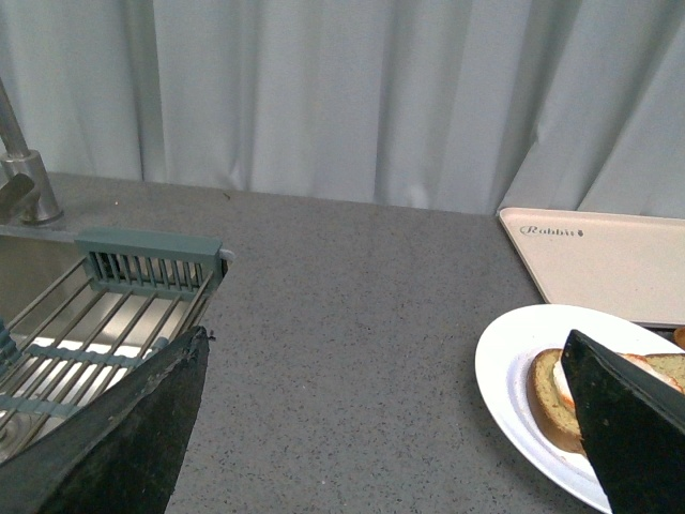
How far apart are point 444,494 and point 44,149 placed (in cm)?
77.8

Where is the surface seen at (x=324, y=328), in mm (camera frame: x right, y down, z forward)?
(-19, 69, 454)

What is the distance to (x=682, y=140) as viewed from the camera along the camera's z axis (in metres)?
0.623

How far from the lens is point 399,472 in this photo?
0.321 metres

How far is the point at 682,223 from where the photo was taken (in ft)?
2.345

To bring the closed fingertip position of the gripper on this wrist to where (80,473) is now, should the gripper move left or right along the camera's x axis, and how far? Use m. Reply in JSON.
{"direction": "left", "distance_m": 0.047}

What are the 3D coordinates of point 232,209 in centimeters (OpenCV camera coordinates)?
(-17.5, -8.6, 68.3)

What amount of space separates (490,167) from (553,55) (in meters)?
0.170

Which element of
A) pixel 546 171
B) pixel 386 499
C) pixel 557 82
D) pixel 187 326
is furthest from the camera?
pixel 546 171

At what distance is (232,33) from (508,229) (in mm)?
498

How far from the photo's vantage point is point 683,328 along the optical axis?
475 millimetres

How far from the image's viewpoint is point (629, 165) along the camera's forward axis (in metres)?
0.649

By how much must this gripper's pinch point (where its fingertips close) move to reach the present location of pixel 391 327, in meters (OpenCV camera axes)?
(0.043, 0.051, 0.361)

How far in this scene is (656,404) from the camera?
0.072 meters

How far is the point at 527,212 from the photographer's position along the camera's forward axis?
2.319 ft

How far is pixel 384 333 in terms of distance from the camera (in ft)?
1.489

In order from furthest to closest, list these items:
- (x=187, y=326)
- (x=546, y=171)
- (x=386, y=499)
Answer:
(x=546, y=171) → (x=187, y=326) → (x=386, y=499)

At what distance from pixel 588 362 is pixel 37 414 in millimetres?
459

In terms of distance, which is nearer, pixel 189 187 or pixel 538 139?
pixel 538 139

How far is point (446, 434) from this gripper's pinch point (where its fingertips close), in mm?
290

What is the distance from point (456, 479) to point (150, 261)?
43.7 cm

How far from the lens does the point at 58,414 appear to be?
0.382 m

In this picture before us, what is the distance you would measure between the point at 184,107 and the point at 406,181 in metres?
0.361

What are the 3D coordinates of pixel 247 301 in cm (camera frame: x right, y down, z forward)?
(-10.8, 4.4, 49.0)

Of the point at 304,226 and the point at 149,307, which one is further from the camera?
the point at 304,226

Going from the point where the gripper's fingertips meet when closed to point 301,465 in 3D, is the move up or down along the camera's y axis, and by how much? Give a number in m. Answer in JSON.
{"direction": "down", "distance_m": 0.134}
